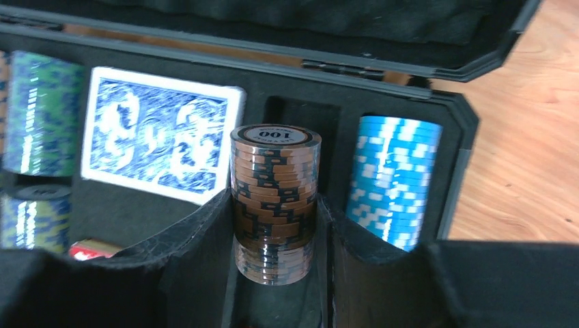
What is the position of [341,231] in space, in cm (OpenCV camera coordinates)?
(1.7, 2.1, 9.0)

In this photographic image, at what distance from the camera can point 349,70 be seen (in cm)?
15.1

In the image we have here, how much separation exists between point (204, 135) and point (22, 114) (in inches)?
4.15

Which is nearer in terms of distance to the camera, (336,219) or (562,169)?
(336,219)

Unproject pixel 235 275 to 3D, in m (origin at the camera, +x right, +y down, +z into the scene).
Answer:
(-0.030, 0.066, 0.171)

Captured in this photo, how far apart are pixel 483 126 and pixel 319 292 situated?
0.151 meters

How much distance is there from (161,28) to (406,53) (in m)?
0.130

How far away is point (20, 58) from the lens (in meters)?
0.161

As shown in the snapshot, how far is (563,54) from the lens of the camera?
18.2 cm

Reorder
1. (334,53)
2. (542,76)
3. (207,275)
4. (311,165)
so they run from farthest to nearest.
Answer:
(542,76) > (334,53) > (311,165) > (207,275)

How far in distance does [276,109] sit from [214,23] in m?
0.057

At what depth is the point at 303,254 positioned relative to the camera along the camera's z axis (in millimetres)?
135

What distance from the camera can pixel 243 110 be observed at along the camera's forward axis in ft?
0.520

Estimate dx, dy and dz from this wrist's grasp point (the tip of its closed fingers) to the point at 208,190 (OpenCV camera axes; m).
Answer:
(-0.037, -0.003, 0.012)

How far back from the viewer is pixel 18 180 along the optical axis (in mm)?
186

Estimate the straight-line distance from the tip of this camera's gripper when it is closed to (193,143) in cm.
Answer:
5.4

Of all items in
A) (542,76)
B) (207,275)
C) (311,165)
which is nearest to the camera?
(207,275)

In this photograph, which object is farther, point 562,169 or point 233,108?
point 562,169

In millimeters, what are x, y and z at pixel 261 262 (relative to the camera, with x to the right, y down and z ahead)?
(-11, 45, 130)

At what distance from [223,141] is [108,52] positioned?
3.45 inches

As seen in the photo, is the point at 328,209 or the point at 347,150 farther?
the point at 347,150

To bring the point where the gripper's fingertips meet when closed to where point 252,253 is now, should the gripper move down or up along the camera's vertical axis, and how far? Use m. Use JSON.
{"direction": "down", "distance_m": 0.023}

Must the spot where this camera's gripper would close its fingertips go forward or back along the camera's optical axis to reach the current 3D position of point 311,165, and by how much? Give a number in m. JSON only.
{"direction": "back", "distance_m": 0.028}

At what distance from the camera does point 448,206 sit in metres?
0.151

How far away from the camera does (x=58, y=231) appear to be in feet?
0.589

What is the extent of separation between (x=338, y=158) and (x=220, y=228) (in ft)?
0.238

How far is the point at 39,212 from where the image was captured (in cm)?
17.2
